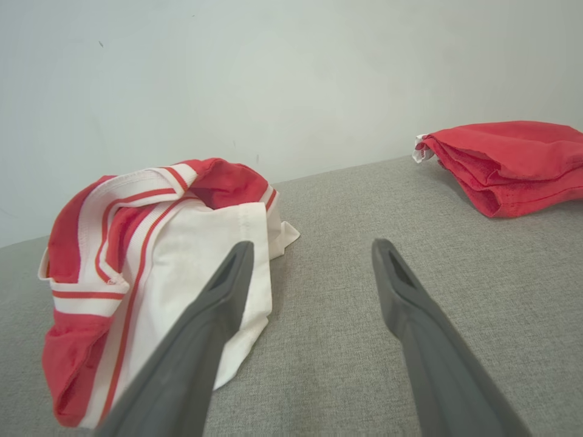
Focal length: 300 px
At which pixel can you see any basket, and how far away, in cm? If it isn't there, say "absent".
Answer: absent
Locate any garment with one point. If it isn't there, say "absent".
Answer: (141, 267)
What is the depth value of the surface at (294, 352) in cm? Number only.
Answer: 18
